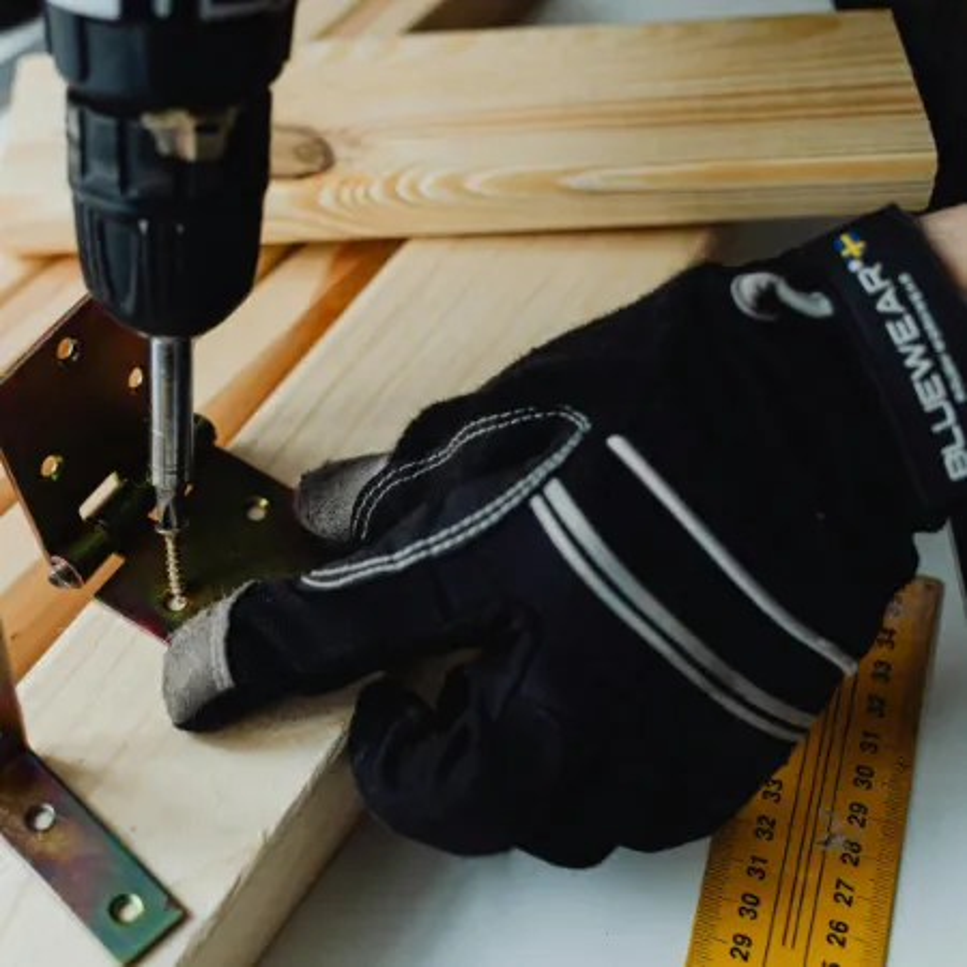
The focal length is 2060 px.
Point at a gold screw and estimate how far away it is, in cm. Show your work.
Location: (175, 574)
Endpoints: (170, 531), (177, 611)
Size in the image = √((177 − 170)² + (611 − 531)²) = 80 px
Physical size ≈ 1.8 cm
Distance = focal length × physical size ÷ size in the image = 2060 × 1.8 ÷ 80 = 46.4 cm
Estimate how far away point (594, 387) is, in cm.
42.2
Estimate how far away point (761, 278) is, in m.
0.436
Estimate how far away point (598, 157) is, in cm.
54.6
